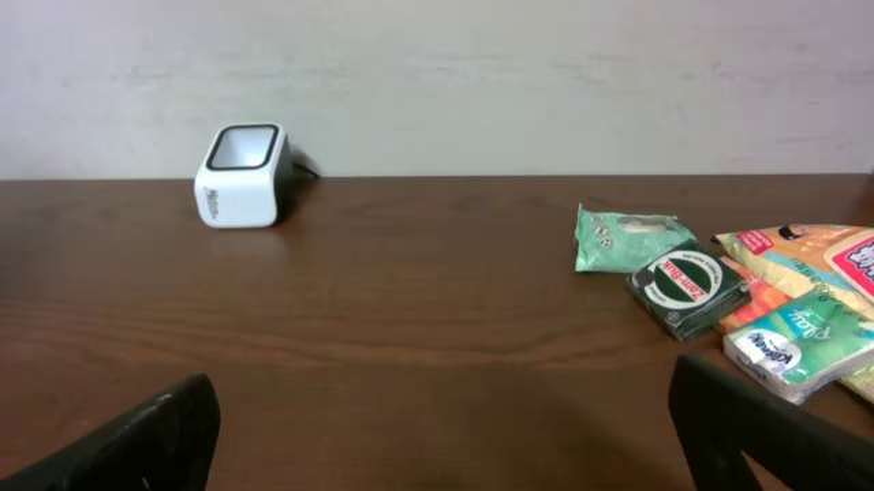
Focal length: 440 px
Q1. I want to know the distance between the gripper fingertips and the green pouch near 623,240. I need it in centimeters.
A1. 36.1 centimeters

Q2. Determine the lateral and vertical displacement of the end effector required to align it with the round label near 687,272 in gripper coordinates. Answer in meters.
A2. 0.202 meters to the right, then 0.096 meters down

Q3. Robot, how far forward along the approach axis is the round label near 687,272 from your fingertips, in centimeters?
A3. 24.1 centimeters

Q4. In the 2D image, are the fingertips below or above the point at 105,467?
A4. above

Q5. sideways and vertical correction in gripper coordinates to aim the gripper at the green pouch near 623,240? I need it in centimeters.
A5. 17.3 centimeters to the right, then 9.6 centimeters down

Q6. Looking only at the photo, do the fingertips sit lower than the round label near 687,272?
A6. yes

